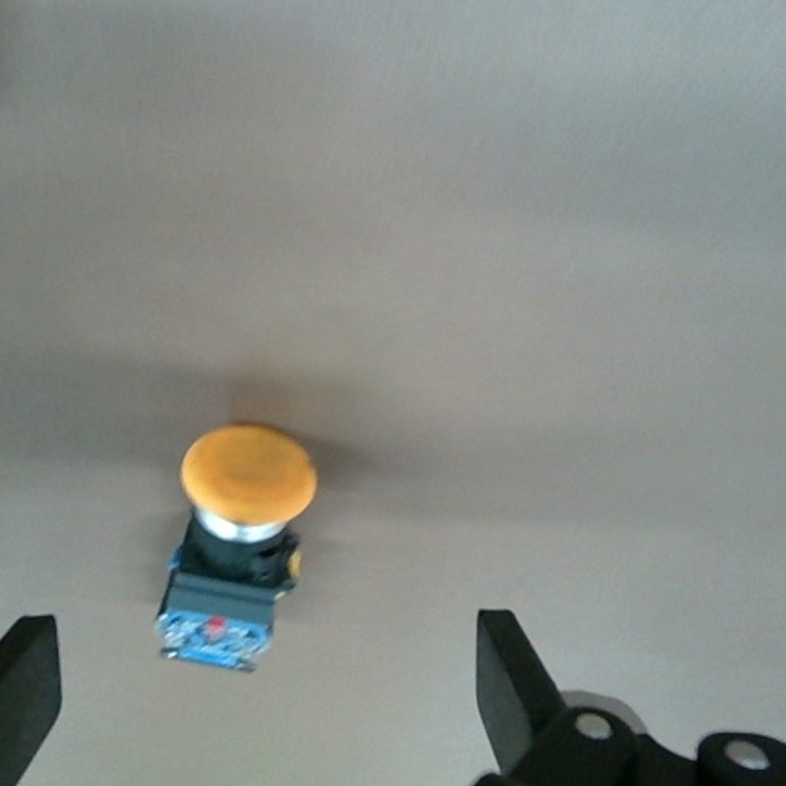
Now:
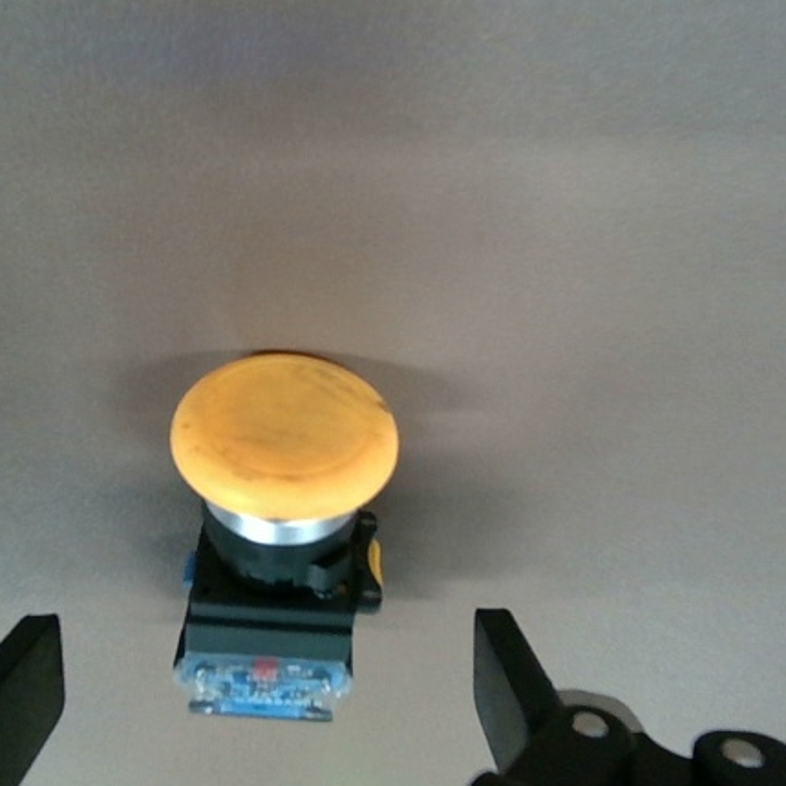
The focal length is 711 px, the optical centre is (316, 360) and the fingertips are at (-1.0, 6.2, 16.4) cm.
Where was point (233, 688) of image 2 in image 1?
[192, 638]
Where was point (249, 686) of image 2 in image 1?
[204, 638]
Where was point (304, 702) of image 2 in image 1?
[238, 654]
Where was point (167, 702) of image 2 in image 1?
[146, 648]
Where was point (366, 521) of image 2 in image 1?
[292, 539]
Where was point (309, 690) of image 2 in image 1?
[243, 645]
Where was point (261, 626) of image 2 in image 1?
[218, 595]
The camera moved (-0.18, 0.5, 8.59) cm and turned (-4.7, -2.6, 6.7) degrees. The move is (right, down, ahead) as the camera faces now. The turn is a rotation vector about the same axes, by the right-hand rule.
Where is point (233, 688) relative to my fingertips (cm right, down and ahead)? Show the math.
Same point in image 1: (192, 638)
Lens distortion: small
Corrected for the turn = (192, 638) rotated by (4.7, 2.6, -6.7) degrees = (257, 582)
Parallax in y = 582 - 688 = -106 px
Pixels from centre = 582 - 360 = 222 px
Depth = (focal length * move down - pixels from centre * move ahead) / parallax = (711 * 0.5 - 222 * 8.59) / (-106) = (355.5 - 1906.98) / (-106) = -1551.48 / (-106) = 14.6 cm
Right of the camera = (x - centre x) * depth / focal length = (233 - 316) * 14.6 / 711 = -1.7 cm
Down from the camera = (y - centre y) * depth / focal length = (688 - 360) * 14.6 / 711 = 6.7 cm
Offset = (right, down, depth) - fingertips = (-1.7, 6.7, 14.6) - (-1.0, 6.2, 16.4) = (-0.7, 0.5, -1.8) cm
If I closed now, would that point be between the fingertips? yes
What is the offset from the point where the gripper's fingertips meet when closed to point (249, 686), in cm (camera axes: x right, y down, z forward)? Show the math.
Same point in image 1: (204, 638)
Lens distortion: small
Corrected for the turn = (204, 638) rotated by (4.7, 2.6, -6.7) degrees = (268, 580)
Parallax in y = 580 - 686 = -106 px
Pixels from centre = 580 - 360 = 220 px
Depth = (focal length * move down - pixels from centre * move ahead) / parallax = (711 * 0.5 - 220 * 8.59) / (-106) = (355.5 - 1889.8) / (-106) = -1534.3 / (-106) = 14.5 cm
Right of the camera = (x - centre x) * depth / focal length = (249 - 316) * 14.5 / 711 = -1.4 cm
Down from the camera = (y - centre y) * depth / focal length = (686 - 360) * 14.5 / 711 = 6.6 cm
Offset = (right, down, depth) - fingertips = (-1.4, 6.6, 14.5) - (-1.0, 6.2, 16.4) = (-0.4, 0.4, -1.9) cm
If I closed now, would that point be between the fingertips? yes
